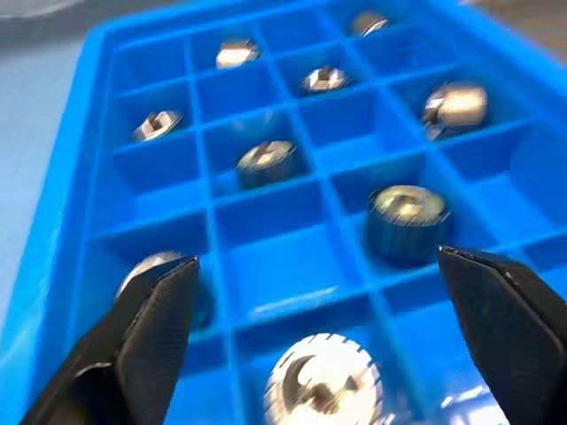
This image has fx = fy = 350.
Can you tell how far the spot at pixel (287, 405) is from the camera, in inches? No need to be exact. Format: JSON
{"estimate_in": 4}
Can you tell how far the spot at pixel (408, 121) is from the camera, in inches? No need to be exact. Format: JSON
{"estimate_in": 7}
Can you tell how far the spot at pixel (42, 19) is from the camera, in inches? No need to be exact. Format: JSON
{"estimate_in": 15}
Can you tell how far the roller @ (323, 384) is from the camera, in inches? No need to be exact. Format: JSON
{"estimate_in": 4}
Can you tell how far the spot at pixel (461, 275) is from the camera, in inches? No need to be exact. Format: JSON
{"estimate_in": 4}
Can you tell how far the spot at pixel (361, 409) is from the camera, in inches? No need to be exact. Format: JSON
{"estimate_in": 4}
